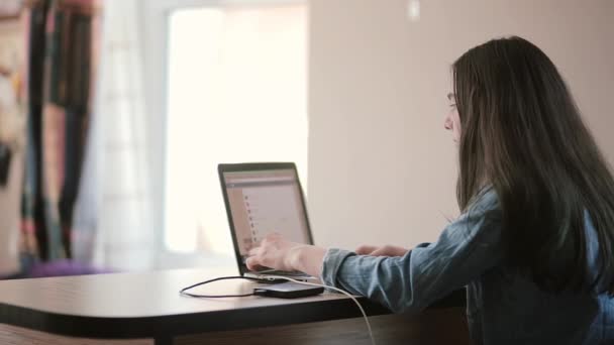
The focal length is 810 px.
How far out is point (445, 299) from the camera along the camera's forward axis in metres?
1.62

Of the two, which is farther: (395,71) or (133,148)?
(133,148)

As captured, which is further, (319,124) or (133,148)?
(133,148)

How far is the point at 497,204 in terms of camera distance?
1364 millimetres

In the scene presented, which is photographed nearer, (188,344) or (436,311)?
(188,344)

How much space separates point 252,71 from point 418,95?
4.23 ft

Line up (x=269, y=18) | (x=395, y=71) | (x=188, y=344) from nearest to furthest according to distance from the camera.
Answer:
(x=188, y=344), (x=395, y=71), (x=269, y=18)

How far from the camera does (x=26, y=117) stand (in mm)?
4211

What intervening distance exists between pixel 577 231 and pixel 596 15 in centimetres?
168

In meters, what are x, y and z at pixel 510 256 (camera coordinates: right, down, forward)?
(0.35, 0.15, 1.40)

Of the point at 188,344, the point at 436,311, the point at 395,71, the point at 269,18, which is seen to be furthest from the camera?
the point at 269,18

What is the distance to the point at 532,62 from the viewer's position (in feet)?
4.92

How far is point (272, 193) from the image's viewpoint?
195 cm

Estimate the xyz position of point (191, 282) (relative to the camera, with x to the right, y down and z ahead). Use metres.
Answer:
(-0.24, 0.23, 1.71)

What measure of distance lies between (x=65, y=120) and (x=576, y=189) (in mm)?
3349

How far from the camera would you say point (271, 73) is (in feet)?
13.7

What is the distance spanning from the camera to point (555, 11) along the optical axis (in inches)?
114

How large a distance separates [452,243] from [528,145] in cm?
23

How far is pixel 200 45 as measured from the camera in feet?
14.2

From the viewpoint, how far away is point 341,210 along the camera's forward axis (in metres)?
3.38

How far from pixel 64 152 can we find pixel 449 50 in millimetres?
2205

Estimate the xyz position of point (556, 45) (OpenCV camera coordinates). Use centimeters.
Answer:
(89, -45, 288)

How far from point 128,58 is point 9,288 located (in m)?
2.93
